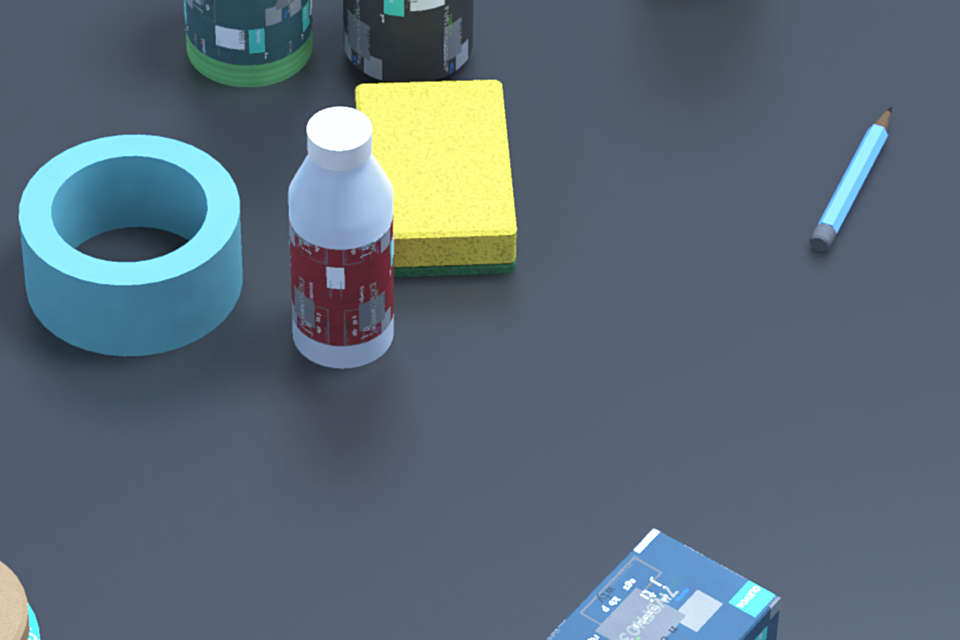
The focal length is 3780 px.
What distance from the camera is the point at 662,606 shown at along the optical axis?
145.8cm

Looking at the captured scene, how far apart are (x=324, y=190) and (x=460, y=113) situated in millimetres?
177

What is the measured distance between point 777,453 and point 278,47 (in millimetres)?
360

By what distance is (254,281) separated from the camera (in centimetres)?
186.4

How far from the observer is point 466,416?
1.801 m

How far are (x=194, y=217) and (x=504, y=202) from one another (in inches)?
6.05

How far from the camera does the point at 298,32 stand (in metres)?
1.959

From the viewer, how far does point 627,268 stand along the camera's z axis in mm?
1874

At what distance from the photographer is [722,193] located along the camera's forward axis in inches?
75.36

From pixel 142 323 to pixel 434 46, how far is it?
9.48 inches

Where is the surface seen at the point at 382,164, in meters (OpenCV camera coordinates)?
(-0.049, -0.078, 1.883)

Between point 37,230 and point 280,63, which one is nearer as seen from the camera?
point 37,230

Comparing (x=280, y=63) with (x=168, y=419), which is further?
(x=280, y=63)

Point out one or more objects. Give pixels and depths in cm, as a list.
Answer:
- bottle [341, 244]: 176.4 cm
- sponge [445, 175]: 187.8 cm

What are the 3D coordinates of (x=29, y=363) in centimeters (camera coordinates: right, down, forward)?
(-21.7, 2.1, 182.2)

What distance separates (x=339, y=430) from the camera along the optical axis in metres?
1.793

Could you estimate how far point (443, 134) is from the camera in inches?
74.79
